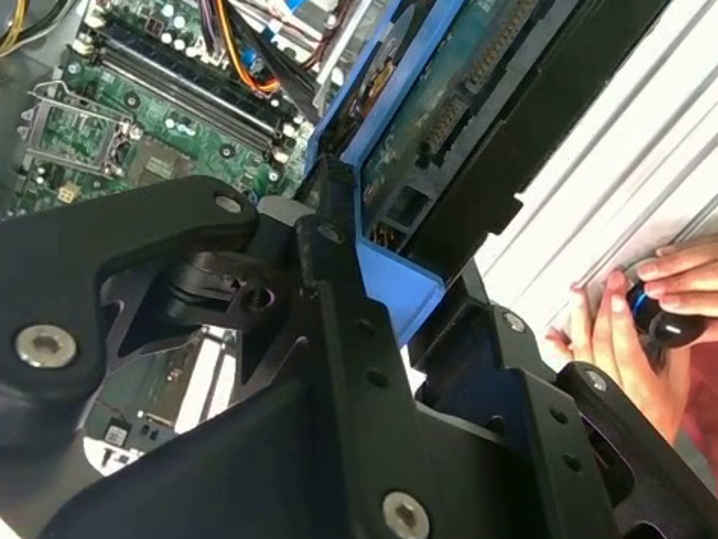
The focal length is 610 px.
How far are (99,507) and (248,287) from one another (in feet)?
0.183

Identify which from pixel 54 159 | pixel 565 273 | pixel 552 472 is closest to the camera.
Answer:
pixel 552 472

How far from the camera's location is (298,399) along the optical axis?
0.086 metres

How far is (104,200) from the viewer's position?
95 millimetres

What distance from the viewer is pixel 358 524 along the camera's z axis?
0.063 metres

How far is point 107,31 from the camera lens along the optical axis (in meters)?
0.380

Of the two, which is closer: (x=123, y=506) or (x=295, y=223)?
(x=123, y=506)

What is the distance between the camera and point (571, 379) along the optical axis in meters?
0.120

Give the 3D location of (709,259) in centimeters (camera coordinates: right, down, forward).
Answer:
(27.4, -0.8, 47.2)

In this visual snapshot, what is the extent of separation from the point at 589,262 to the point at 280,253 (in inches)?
17.80

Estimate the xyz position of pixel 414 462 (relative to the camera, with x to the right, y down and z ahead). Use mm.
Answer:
(7, 23, 74)

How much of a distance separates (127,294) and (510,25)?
7.8 centimetres

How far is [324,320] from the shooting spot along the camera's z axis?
3.57 inches

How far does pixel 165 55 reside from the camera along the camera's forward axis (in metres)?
0.399

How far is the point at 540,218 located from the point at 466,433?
43.0 cm

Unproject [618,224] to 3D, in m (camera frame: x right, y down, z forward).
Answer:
(0.215, -0.037, 0.500)

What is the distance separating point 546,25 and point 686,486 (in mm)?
80

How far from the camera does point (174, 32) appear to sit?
0.396m

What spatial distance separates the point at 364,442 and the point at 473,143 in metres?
0.064

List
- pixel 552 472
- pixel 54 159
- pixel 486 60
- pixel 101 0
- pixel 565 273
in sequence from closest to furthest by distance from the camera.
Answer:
pixel 552 472
pixel 486 60
pixel 101 0
pixel 54 159
pixel 565 273

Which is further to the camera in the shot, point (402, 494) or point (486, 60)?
point (486, 60)

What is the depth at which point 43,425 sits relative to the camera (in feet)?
0.217

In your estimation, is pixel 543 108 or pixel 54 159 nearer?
pixel 543 108
